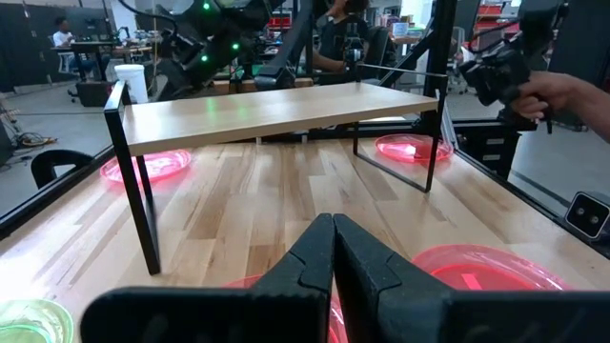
The TCP reaches the green plate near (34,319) after a tool-frame translation of 26.3 cm to the left, 16.8 cm down and 12.3 cm forward.
